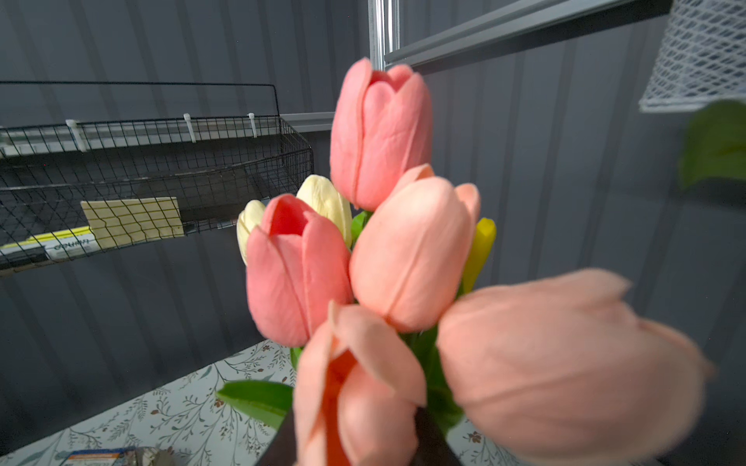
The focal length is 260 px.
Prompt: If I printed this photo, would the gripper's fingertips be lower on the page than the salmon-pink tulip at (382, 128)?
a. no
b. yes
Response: b.

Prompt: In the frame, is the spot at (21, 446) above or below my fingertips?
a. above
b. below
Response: b.

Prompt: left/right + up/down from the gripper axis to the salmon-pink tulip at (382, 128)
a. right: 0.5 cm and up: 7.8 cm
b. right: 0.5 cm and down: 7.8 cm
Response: a.

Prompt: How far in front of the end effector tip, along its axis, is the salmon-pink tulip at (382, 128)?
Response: 1.9 cm

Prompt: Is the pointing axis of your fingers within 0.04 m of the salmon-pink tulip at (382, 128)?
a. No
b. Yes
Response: a.

